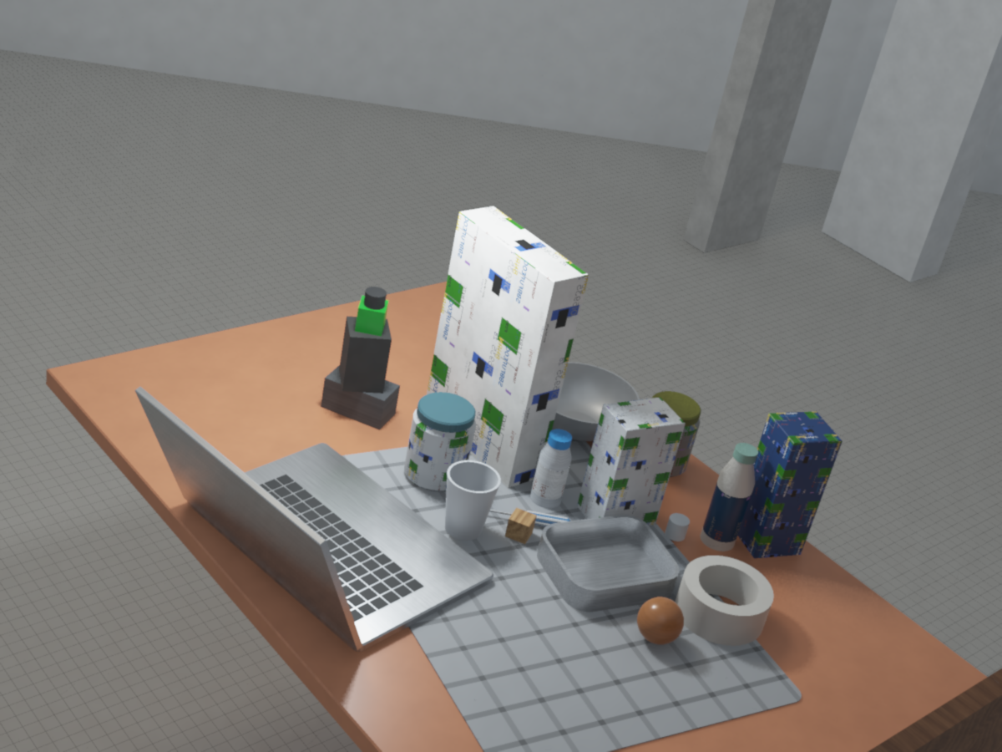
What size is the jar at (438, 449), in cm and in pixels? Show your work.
Real size ≈ 13.1 cm
Edges: (430, 490), (450, 392)
Size in pixels = √((450 - 430)² + (490 - 392)²) = 100 px
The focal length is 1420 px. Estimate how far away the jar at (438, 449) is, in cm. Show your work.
Distance = focal length · real size / size in pixels = 1420 · 13.1 / 100 = 186.0 cm
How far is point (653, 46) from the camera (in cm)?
485.5
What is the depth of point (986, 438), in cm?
368.0
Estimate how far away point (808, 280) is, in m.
4.307
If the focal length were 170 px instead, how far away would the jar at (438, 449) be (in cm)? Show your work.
Distance = focal length · real size / size in pixels = 170 · 13.1 / 100 = 22.3 cm
